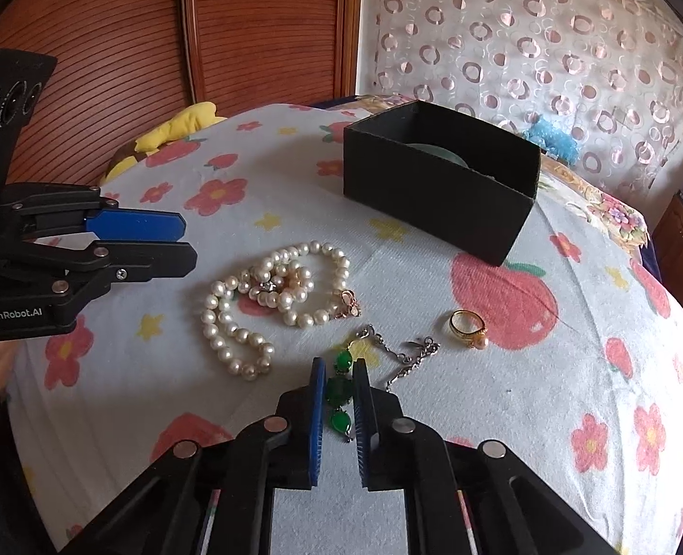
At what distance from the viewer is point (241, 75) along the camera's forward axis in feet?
2.514

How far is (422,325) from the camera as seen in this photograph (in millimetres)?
146

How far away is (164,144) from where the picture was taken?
0.506 m

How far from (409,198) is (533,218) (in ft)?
0.433

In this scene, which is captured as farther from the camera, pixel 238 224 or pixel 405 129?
pixel 405 129

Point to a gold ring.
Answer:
(468, 327)

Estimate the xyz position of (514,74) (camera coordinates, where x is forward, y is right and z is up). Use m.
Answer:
(1.282, 1.092, 1.311)

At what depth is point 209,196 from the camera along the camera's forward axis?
0.222m

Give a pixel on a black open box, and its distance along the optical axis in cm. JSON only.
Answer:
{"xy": [439, 179], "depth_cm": 16.1}

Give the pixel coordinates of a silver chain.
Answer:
(341, 394)

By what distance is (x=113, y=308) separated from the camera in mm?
145

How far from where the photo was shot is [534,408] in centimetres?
11.3

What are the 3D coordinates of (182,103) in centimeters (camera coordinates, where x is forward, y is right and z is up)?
(69.0, -48.4, 54.7)

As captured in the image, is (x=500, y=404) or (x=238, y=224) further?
(x=238, y=224)

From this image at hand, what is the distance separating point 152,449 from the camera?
9.6cm

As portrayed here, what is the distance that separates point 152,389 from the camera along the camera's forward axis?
0.379ft

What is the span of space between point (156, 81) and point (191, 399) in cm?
90.0

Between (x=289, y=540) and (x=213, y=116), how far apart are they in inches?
27.91

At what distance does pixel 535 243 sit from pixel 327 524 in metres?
0.232
